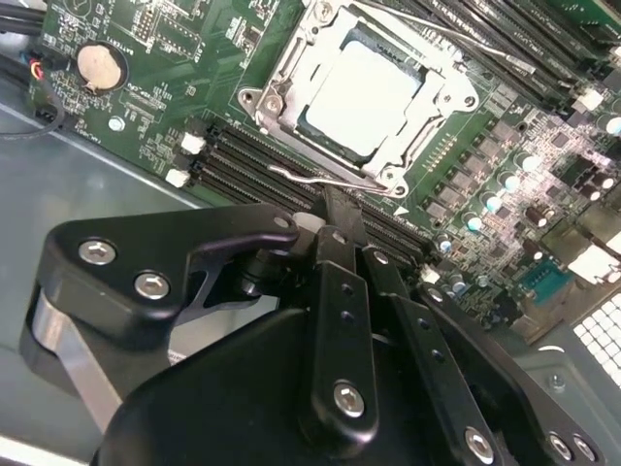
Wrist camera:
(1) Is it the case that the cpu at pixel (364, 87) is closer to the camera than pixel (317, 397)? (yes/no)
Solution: no
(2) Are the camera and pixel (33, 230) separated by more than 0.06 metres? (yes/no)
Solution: yes
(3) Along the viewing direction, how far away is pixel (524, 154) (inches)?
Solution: 7.9 inches.
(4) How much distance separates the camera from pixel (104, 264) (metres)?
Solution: 0.069 metres, roughly.
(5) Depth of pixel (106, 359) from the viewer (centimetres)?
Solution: The depth is 6.4 centimetres.
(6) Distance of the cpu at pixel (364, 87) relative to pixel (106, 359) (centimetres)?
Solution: My estimate is 15.9 centimetres.
